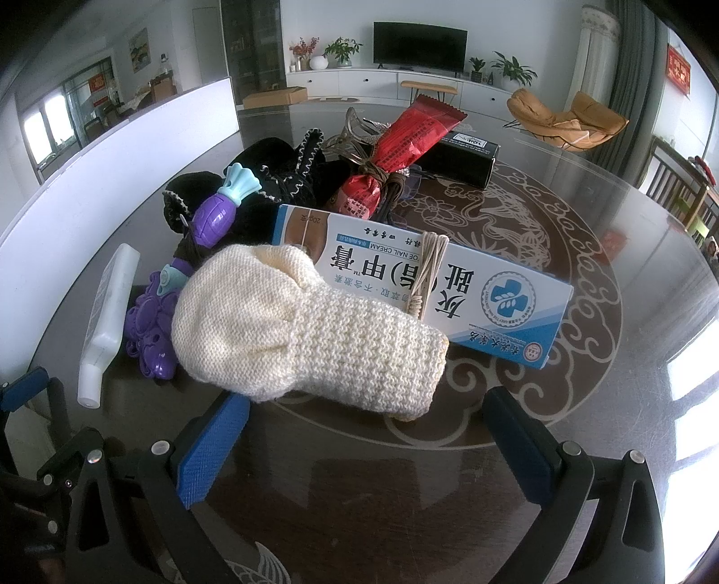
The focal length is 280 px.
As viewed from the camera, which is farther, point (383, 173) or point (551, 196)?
point (551, 196)

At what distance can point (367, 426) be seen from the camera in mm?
117

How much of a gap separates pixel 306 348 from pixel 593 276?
228 millimetres

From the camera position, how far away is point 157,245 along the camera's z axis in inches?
7.59

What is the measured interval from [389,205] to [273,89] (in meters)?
3.147

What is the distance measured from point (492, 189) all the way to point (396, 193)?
0.124 meters

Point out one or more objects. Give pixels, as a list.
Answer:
- orange chair (571, 119)

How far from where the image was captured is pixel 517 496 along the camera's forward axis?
0.093 meters

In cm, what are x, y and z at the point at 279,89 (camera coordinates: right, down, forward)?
(-85.0, -224.9, 207.8)

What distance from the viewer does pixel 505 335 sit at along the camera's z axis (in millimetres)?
118

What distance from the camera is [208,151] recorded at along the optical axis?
12.54 inches

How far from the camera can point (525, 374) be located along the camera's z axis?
0.419 feet

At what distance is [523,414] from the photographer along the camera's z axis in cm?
8.2

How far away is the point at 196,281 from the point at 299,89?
116.67 inches

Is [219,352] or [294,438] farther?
[294,438]

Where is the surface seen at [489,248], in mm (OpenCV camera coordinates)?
(90, -44, 181)

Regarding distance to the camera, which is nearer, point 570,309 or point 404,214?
point 570,309

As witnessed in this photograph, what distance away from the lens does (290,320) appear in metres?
0.090
